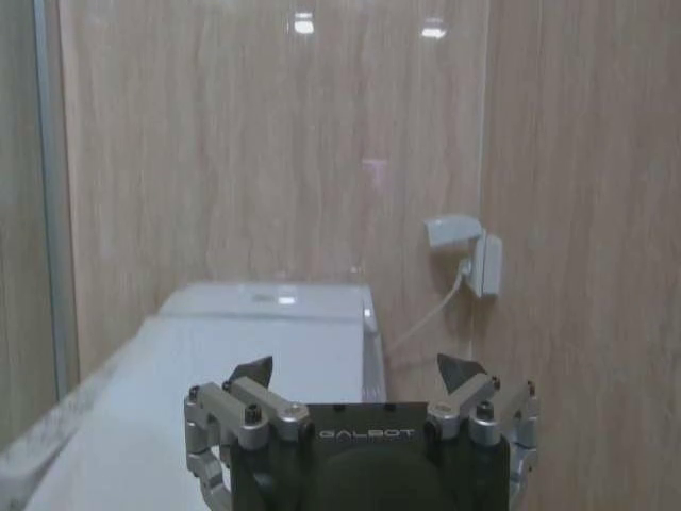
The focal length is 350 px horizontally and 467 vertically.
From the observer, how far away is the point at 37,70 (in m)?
0.839

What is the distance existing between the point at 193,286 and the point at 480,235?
0.613 meters

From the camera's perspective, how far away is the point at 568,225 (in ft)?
1.640

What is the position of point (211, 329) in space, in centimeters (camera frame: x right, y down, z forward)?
(-22.2, 8.5, 57.2)

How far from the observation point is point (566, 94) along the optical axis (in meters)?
0.518

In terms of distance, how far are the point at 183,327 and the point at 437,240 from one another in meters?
0.511

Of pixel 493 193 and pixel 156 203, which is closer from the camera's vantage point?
pixel 493 193

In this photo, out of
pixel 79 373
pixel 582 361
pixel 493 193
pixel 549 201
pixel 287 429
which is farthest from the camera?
pixel 79 373

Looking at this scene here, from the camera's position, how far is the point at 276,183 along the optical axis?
0.883m

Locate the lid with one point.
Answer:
(212, 373)

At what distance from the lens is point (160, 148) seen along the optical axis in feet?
2.897

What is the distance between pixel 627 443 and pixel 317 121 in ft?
2.427

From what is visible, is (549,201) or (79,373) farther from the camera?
(79,373)

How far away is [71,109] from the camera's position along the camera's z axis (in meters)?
0.882

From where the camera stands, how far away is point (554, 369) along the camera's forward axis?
52.1 centimetres

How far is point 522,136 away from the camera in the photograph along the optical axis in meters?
0.645

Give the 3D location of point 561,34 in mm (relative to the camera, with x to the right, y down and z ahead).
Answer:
(341, -267, 537)

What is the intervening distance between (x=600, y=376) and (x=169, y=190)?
0.940 meters
